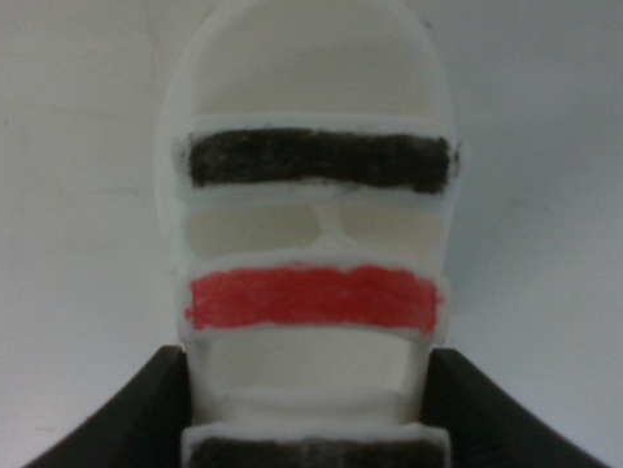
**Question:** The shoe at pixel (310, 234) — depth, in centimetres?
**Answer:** 8.5 centimetres

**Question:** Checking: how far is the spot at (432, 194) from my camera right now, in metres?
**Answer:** 0.088 metres

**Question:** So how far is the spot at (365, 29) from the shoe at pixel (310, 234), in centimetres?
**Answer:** 3.2 centimetres

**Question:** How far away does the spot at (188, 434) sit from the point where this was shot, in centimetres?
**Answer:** 8.5 centimetres

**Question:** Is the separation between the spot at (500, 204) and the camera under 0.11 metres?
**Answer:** no

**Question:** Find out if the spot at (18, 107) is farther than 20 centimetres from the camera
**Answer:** no

